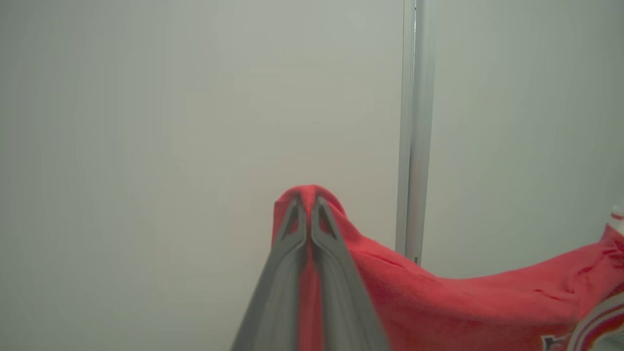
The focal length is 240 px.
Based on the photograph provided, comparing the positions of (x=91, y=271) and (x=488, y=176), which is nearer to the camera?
(x=91, y=271)

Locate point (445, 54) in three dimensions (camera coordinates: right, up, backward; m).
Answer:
(0.276, 0.273, -0.484)

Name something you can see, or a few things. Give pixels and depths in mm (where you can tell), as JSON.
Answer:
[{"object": "garment", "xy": [462, 307]}, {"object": "metal post", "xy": [414, 131], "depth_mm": 503}, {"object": "pale wall", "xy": [170, 121], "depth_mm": 352}]

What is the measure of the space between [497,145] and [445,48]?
0.847ft

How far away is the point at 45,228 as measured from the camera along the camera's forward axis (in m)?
0.317

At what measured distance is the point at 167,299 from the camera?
38.8 cm

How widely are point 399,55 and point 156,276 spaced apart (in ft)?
1.942

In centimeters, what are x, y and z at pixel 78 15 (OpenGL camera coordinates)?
(-30.7, 22.5, -29.3)

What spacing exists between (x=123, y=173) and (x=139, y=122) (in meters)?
0.078

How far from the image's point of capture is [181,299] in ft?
1.299

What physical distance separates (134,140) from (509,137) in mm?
755

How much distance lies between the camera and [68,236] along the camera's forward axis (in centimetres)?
32.9

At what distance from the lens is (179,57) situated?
1.121 feet

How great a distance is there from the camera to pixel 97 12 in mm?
299

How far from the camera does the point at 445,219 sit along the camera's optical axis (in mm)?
552

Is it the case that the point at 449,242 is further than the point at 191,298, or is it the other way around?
the point at 449,242

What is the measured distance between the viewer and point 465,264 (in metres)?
0.581

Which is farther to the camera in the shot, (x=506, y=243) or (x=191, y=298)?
(x=506, y=243)
